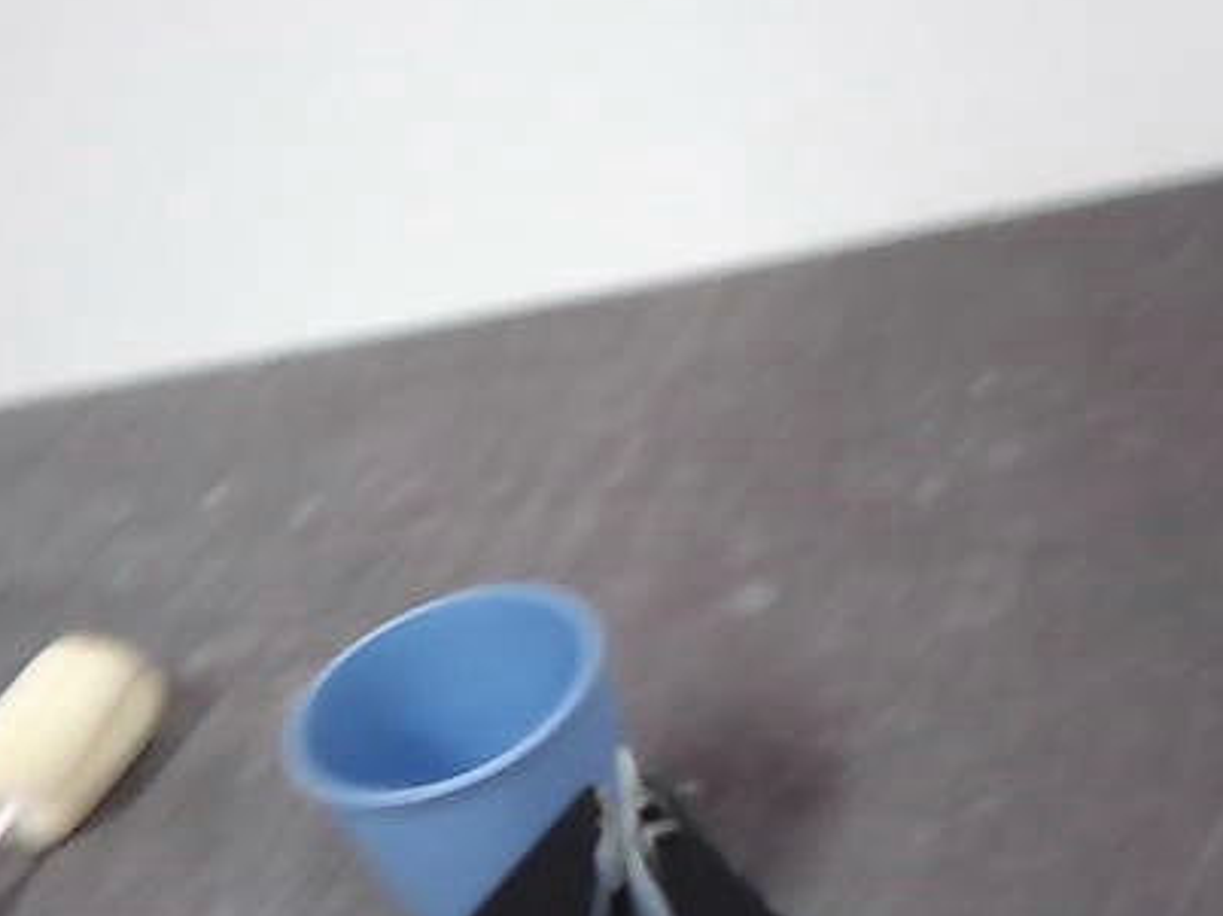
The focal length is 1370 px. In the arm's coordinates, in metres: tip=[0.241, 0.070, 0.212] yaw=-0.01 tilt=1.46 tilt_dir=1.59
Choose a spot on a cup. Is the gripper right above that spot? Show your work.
Cup: pixel (451, 737)
Where the gripper would land: below the picture
Error right in the picture ≈ -0.083 m
Error up in the picture ≈ 0.218 m
Picture right, in the arm's axes = (cos(yaw), sin(yaw)) = (cos(-0.01), sin(-0.01)) = (1.000, -0.010)
Picture up, in the arm's axes = (-sin(yaw), cos(yaw)) = (0.010, 1.000)
Move = error right · picture right + error up · picture up = -0.083 · (1.000, -0.010) + 0.218 · (0.010, 1.000) = (-0.081, 0.219) m
Goal = tip + move = (0.241, 0.070) + (-0.081, 0.219) = (0.160, 0.289) m
Distance to move = √((-0.081)² + 0.219²) = 0.233 m
Lined up (within 0.02 m)? 0.233 ≥ 0.02, so no
